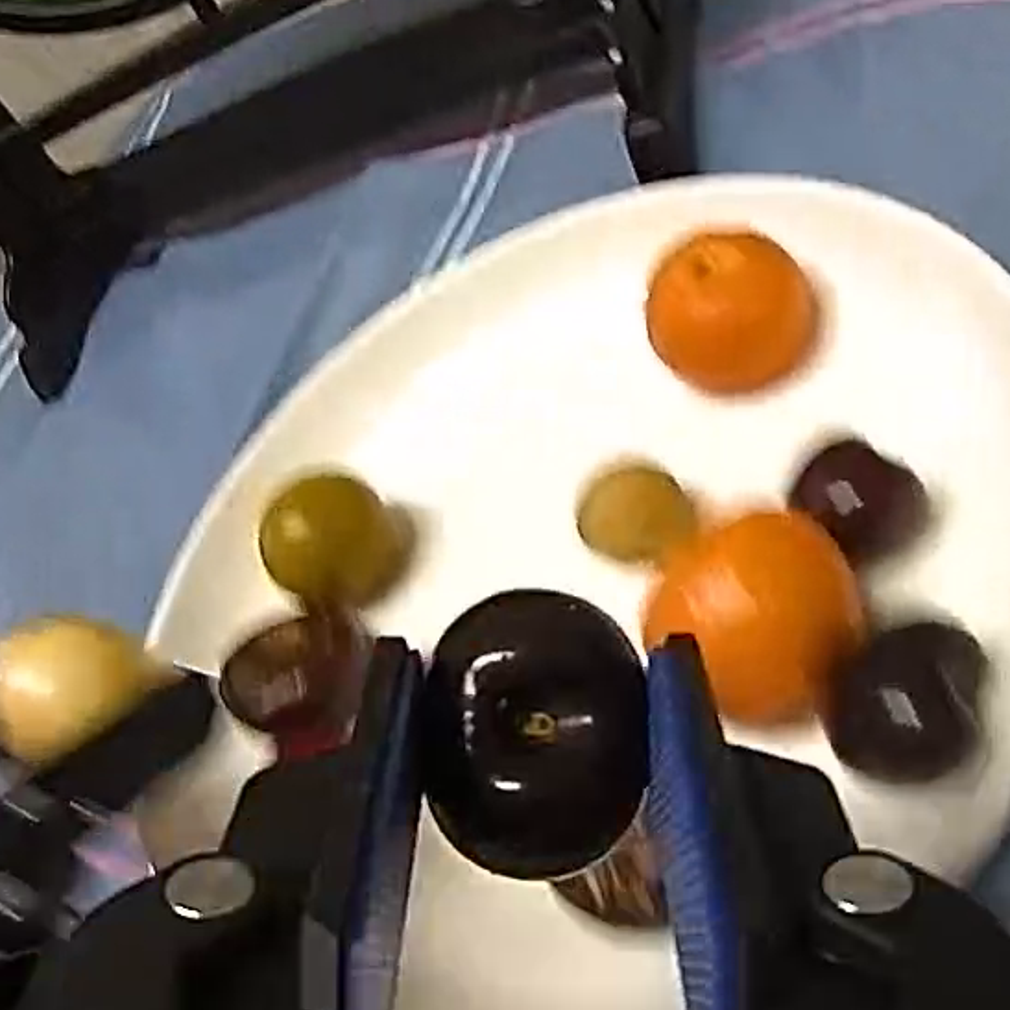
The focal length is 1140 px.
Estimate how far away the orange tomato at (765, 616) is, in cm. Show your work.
Physical size ≈ 3.9 cm
Edge pixels: (685, 543), (829, 673)
Size in the image = sqrt((829 - 685)^2 + (673 - 543)^2) = 194 px
Depth = focal length * physical size / size in the image = 1140 * 3.9 / 194 = 22.9 cm
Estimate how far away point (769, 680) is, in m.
0.21
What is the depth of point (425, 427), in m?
0.35
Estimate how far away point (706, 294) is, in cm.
29.3
